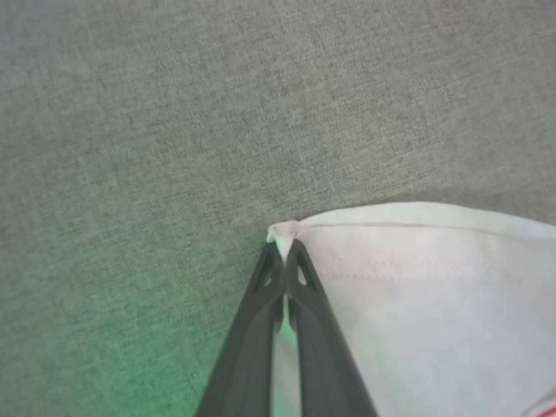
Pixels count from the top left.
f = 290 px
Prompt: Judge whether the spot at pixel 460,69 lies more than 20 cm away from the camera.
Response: No.

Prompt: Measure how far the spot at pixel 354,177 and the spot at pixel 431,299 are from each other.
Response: roughly 5.1 cm

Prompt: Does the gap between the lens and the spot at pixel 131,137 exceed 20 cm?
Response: No.

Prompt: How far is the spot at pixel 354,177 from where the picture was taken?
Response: I'd estimate 10.8 cm.

